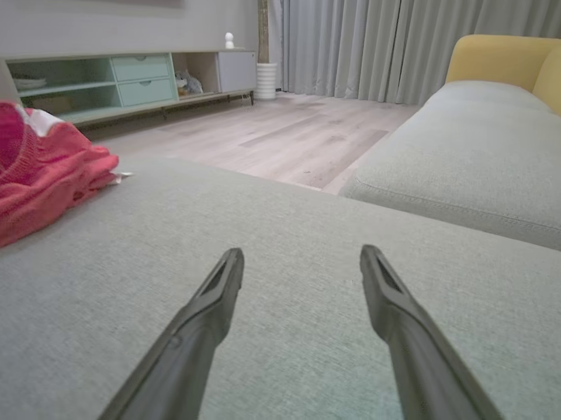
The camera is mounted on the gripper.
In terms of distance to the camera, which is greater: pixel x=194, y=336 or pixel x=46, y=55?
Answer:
The farther one is pixel x=46, y=55.
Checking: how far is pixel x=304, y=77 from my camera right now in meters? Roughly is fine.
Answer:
Close to 3.8 m.
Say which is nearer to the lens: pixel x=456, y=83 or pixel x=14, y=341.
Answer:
Pixel x=14, y=341 is in front.
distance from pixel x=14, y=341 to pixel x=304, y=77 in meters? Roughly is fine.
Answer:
About 4.1 m, straight-line.
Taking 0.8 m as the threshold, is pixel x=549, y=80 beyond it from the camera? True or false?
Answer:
True.
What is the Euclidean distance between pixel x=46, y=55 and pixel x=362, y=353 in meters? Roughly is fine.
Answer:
Somewhere around 2.1 m.
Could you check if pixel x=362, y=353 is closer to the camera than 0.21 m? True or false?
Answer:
True.
